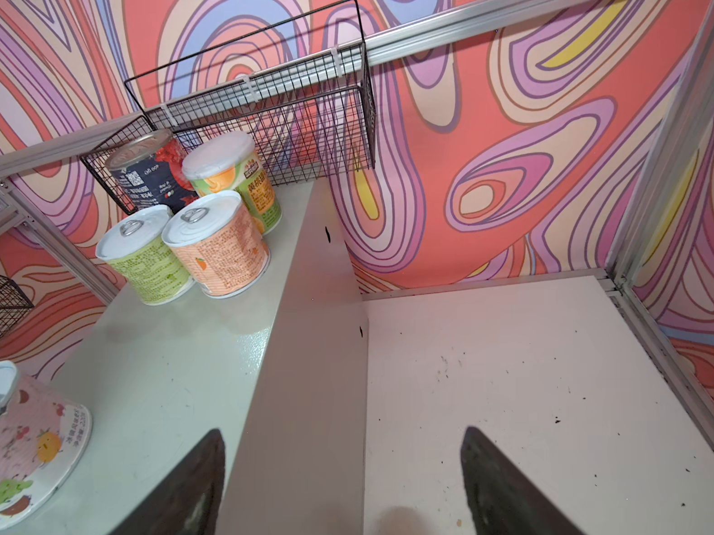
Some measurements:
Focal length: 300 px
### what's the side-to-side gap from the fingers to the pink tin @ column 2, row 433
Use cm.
18.9 to the left

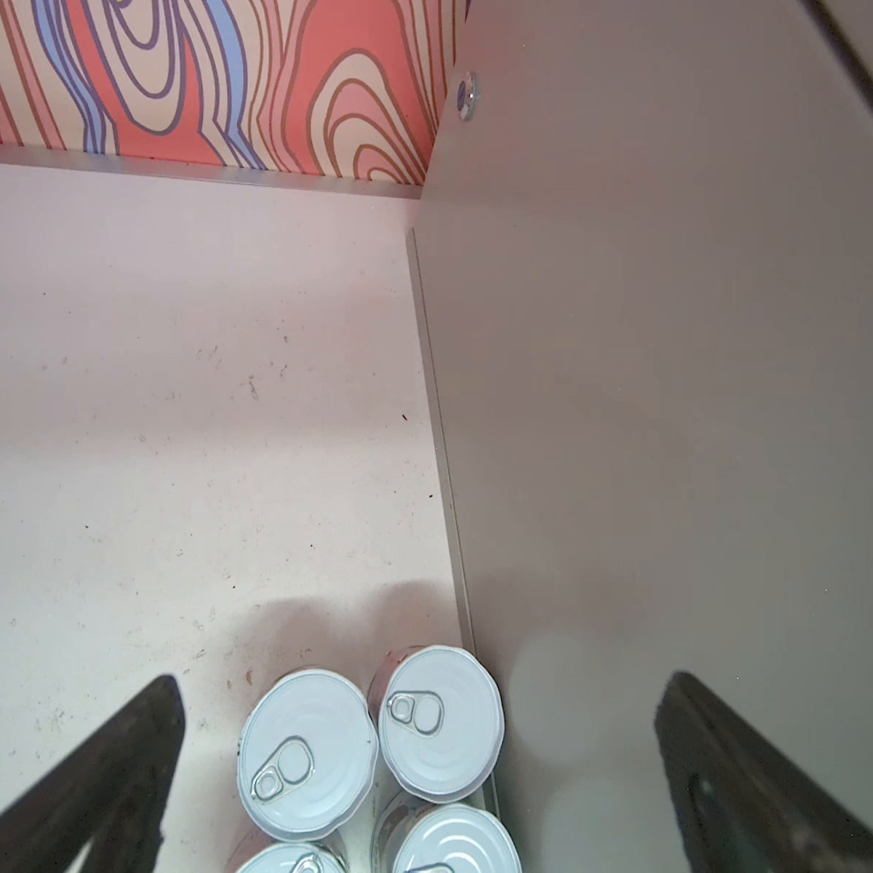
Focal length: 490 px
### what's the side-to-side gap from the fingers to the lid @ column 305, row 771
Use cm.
5.9 to the left

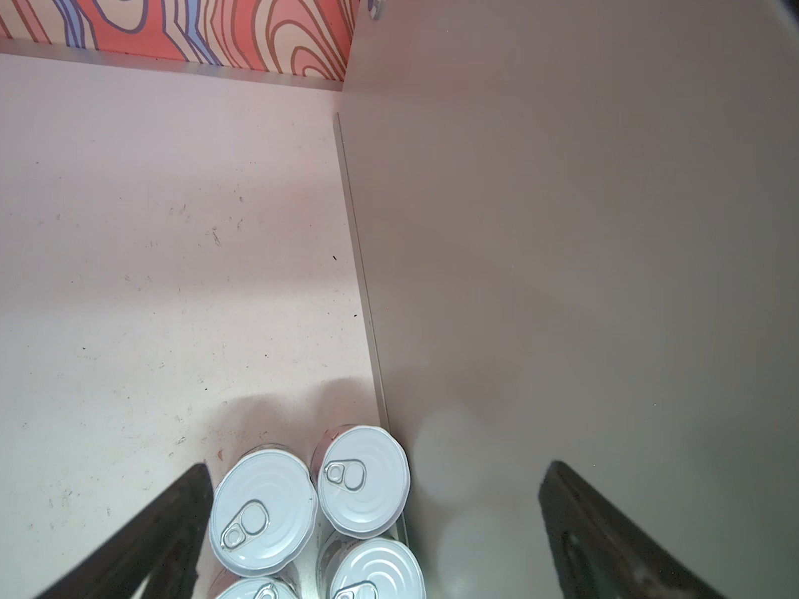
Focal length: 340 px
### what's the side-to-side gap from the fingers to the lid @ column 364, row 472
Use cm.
0.7 to the left

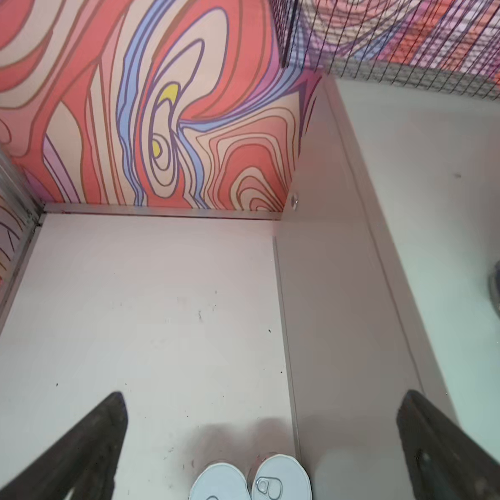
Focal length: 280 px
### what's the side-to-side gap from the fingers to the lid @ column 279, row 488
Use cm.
2.4 to the right

